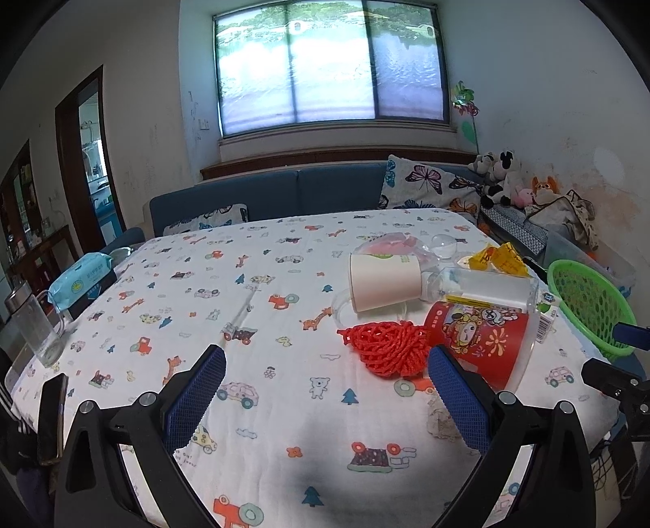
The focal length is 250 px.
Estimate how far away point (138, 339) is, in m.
0.29
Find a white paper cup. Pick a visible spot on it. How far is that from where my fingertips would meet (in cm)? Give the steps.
Where the fingertips would meet: at (323, 341), depth ~ 13.1 cm
White paper cup: at (380, 279), depth ~ 27.6 cm
Ahead = object depth - fingertip depth = 27.6 - 13.1 = 14.5 cm
Right of the fingertips ~ 6.3 cm
Down from the fingertips ~ -3.1 cm
Straight-line distance = sqrt(ahead**2 + right**2 + down**2) = sqrt(14.5**2 + 6.3**2 + (-3.1)**2) = 16.1 cm
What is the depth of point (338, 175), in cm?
130.3
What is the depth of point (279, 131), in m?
1.76
